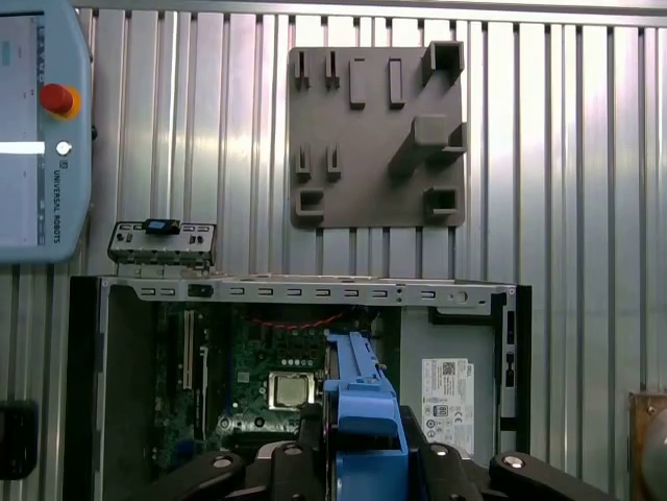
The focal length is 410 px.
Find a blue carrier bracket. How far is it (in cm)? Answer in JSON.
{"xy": [371, 474], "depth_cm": 11.5}
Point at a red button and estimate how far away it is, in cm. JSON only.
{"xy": [56, 99], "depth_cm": 42.7}
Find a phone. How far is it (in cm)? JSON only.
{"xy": [19, 422], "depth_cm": 46.2}
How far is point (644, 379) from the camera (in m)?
0.502
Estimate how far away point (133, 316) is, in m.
0.385
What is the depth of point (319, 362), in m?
0.467
